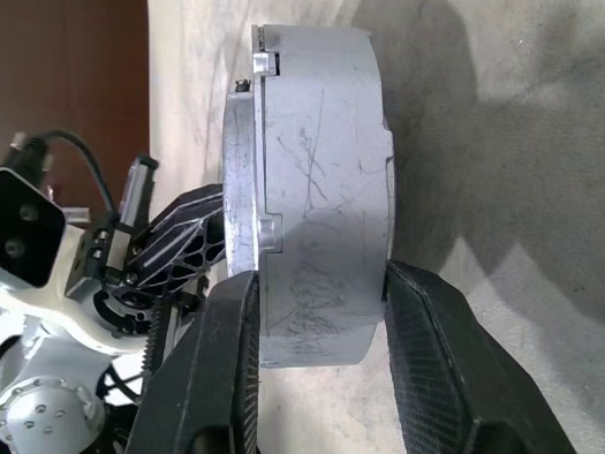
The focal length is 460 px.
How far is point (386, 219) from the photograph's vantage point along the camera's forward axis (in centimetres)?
9.4

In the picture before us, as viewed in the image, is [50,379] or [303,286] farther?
[50,379]

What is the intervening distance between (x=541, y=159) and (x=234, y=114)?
0.218 feet

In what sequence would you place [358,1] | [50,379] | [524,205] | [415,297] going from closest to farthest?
[415,297]
[524,205]
[358,1]
[50,379]

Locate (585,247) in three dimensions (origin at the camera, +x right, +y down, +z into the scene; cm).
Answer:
(5.4, 0.4, 9.0)

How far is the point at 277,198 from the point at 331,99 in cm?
2.3

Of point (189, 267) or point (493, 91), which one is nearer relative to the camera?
point (493, 91)

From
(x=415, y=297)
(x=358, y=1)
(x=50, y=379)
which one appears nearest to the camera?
(x=415, y=297)

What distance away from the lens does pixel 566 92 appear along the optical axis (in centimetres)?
9.2

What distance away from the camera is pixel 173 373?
0.214 feet

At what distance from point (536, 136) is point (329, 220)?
0.157 feet

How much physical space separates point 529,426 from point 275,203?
0.181ft

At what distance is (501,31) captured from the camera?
10.6 cm

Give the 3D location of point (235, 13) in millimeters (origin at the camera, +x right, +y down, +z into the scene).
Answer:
(-41, -130, 277)

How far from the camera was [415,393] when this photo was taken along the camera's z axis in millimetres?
77

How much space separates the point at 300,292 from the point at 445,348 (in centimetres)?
3.5

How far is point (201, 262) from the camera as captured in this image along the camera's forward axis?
0.169 metres

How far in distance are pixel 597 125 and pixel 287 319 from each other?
2.78 inches

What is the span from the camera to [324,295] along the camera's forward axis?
0.096m

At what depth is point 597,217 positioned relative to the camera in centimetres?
8.8

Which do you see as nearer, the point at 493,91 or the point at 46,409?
the point at 493,91

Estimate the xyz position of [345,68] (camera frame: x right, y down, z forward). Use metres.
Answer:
(0.009, -0.034, 0.098)

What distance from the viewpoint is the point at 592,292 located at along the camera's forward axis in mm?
89
